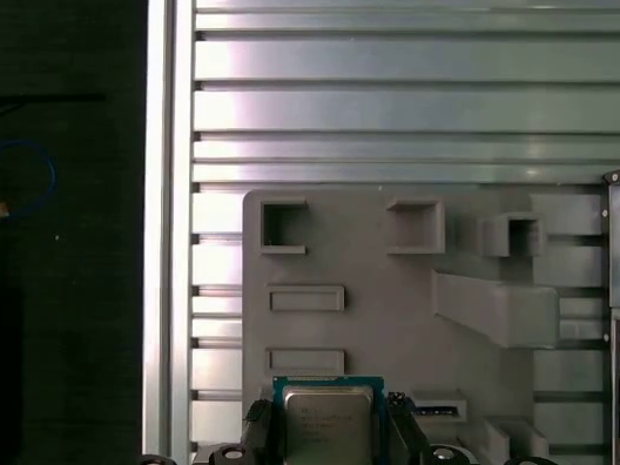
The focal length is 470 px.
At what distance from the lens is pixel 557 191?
36.0 cm

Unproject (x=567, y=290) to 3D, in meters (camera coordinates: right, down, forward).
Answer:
(0.198, 0.045, 0.357)

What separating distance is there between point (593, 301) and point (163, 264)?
331 mm

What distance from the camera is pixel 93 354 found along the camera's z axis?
118.5 cm

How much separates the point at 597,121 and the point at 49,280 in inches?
49.15

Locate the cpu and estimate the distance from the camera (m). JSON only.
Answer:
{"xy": [328, 433], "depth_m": 0.151}

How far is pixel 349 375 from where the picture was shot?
34.4 cm

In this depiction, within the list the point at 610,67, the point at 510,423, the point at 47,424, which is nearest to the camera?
the point at 510,423

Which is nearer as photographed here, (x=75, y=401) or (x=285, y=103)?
(x=285, y=103)

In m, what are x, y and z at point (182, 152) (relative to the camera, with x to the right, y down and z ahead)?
(-0.099, -0.062, 0.358)

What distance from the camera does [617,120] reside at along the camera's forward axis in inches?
14.22

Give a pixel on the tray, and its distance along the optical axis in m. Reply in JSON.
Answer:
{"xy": [396, 325], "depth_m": 0.347}

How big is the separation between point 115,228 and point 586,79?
1.11m

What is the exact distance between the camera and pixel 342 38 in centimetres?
36.4

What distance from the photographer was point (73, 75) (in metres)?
1.23

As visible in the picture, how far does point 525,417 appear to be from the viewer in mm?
345

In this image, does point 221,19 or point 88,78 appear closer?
point 221,19

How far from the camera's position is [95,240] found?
1202mm

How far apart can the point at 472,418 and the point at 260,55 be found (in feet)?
1.05
